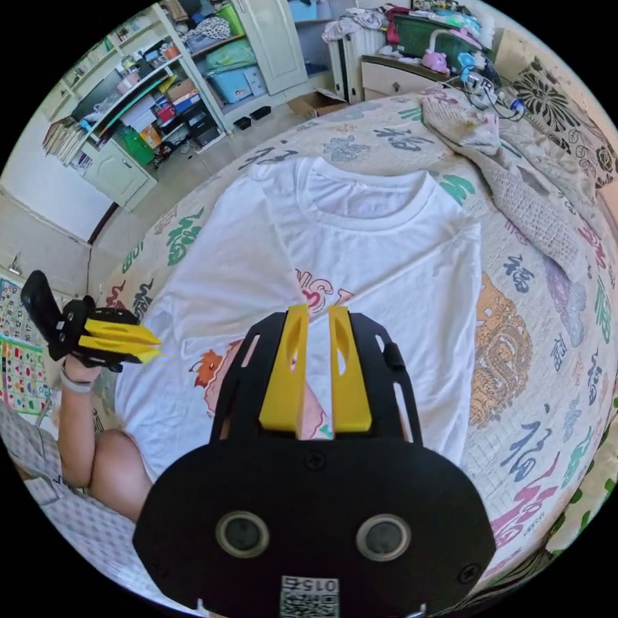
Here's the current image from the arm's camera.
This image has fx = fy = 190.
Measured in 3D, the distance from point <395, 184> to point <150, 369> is 474 mm.
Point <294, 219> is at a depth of 256 mm.
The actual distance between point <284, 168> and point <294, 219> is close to 131 mm.
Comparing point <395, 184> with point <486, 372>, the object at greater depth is point <395, 184>.
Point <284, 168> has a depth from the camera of 292 mm.
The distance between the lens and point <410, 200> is 217 mm.
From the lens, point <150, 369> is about 247 mm away.
